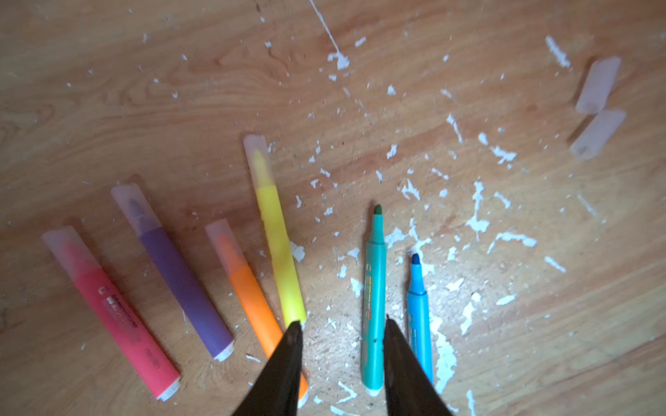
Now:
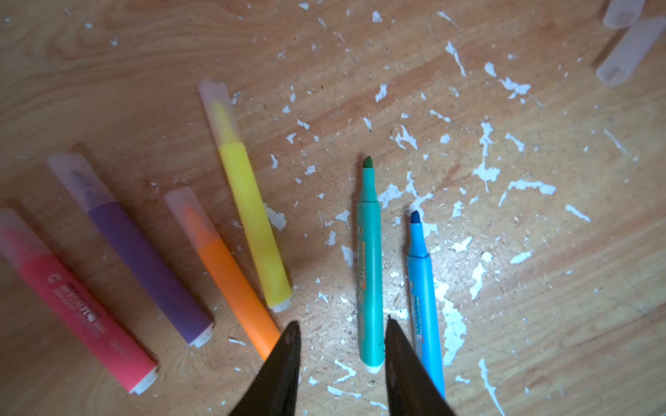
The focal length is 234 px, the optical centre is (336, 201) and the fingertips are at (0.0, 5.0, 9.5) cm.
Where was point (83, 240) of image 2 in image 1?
[129, 257]
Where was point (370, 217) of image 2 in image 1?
[378, 257]
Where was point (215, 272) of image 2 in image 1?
[242, 295]
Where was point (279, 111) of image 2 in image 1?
[305, 160]
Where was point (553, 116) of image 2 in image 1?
[534, 180]
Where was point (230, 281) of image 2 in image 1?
[253, 303]
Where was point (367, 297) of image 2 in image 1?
[371, 326]
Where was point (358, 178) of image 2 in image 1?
[369, 221]
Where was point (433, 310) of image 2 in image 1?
[427, 341]
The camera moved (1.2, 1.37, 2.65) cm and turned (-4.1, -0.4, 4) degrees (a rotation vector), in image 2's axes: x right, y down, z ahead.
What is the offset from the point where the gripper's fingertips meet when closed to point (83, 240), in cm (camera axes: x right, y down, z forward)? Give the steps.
Match in image 1: (129, 257)
Lens distortion: small
Corrected for the turn = (129, 257) rotated by (4.1, 0.4, -4) degrees = (139, 253)
Disparity in x = 139 - 83 = 56 px
Pixels from centre = 139 - 336 = -197 px
Depth = (focal length * move right - pixels from centre * move ahead) / disparity = (234 * 1.2 - (-197) * 2.65) / 56 = (280.8 - (-522.05)) / 56 = 802.85 / 56 = 14.3 cm
Right of the camera: about -15.6 cm
Down from the camera: about 2.2 cm
From the fingertips = (right, down, depth) - fingertips = (-15.6, 2.2, 14.3) - (0.0, 5.0, 9.5) = (-15.6, -2.8, 4.8) cm
Would the fingertips close on that exact spot? no
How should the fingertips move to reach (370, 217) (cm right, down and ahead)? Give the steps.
Match in image 1: (378, 257)
Lens distortion: small, but non-square pixels can throw off triangulation
Depth: about 14.1 cm
Right of the camera = (x - centre x) * depth / focal length = (370 - 336) * 14.1 / 234 = 2.0 cm
Down from the camera = (y - centre y) * depth / focal length = (217 - 201) * 14.1 / 234 = 1.0 cm
From the fingertips = (right, down, depth) - fingertips = (2.0, 1.0, 14.1) - (0.0, 5.0, 9.5) = (2.0, -4.0, 4.6) cm
Would the fingertips close on that exact spot? no
